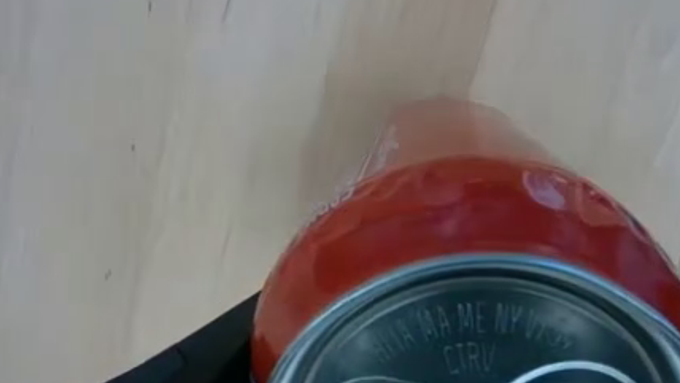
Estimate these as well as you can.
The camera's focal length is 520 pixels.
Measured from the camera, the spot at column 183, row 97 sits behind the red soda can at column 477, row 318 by twelve centimetres.
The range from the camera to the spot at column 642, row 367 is six centimetres.
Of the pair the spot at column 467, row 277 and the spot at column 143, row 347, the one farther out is the spot at column 143, row 347.
